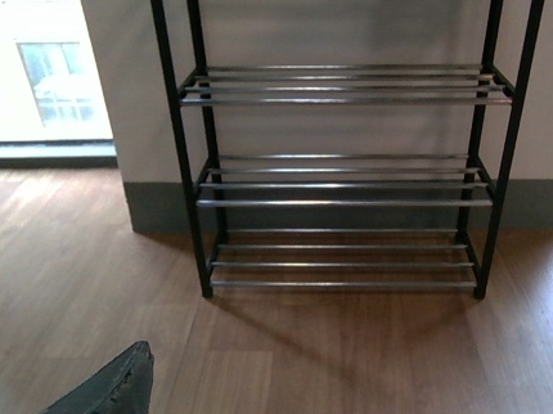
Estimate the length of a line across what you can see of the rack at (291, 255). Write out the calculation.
Actual size ≈ 52.2 cm
Edge pixels: (170, 114), (521, 114)
Apparent size = 521 − 170 = 351 px
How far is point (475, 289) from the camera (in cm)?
93.7
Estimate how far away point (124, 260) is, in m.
1.03
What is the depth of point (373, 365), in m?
0.79
